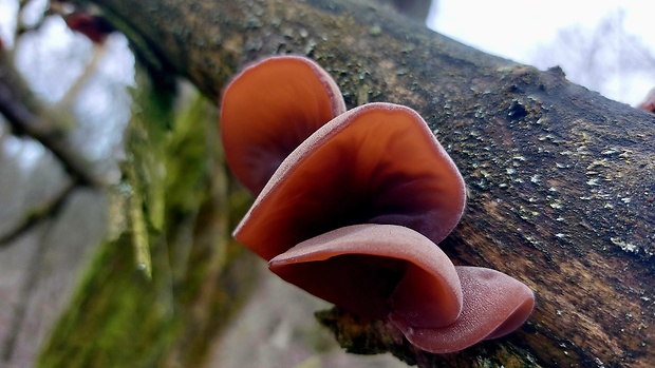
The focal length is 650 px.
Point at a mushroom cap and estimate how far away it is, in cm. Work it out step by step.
Location: (358, 182)
Opposite edges: (236, 229), (449, 157)
Span in pixels = √((449 - 236)² + (229 - 157)²) = 225 px
True span ≈ 5.0 cm
Distance from the camera = focal length · true span / span in pixels = 650 · 5.0 / 225 = 14.4 cm
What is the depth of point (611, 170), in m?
0.142
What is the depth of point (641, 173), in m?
0.139
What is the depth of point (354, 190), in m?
0.152
